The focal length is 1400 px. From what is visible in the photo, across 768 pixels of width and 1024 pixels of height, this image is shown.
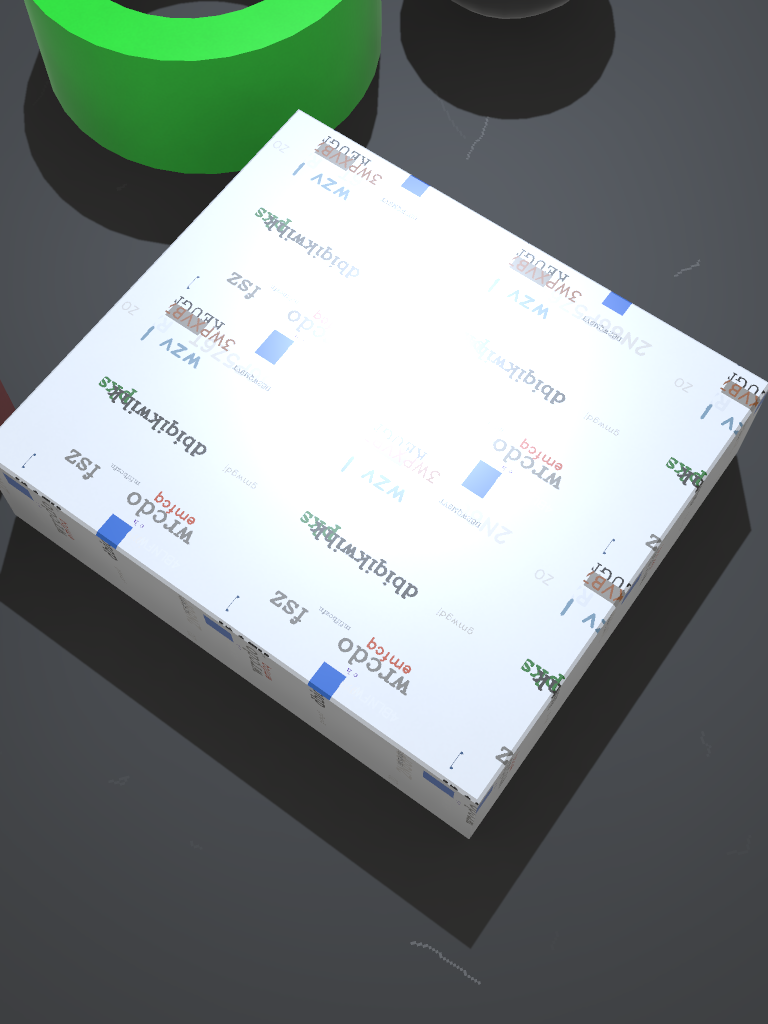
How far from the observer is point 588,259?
405mm

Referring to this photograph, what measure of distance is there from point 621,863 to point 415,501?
0.327 ft

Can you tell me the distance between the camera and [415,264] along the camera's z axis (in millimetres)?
358

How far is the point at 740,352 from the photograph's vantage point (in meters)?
0.392

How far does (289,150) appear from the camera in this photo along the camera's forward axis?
1.223ft

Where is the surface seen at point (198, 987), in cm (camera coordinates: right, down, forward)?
(-4.3, 11.0, 32.3)

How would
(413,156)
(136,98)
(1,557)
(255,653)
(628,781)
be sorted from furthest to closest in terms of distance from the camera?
1. (413,156)
2. (136,98)
3. (1,557)
4. (628,781)
5. (255,653)

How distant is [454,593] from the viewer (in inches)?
12.63

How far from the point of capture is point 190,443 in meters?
0.337

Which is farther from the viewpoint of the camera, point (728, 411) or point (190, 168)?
point (190, 168)

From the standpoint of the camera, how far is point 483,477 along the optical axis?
333mm

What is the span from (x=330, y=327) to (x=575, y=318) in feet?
0.202

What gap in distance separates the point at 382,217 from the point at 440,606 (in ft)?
0.357

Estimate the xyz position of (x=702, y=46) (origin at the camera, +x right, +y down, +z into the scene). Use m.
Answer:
(0.100, -0.146, 0.437)

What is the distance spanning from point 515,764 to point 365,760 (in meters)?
0.037

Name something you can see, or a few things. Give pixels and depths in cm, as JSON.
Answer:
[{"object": "box", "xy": [378, 460], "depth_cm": 33.5}]

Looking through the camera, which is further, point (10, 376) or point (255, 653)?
point (10, 376)

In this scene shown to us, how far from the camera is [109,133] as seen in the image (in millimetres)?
413
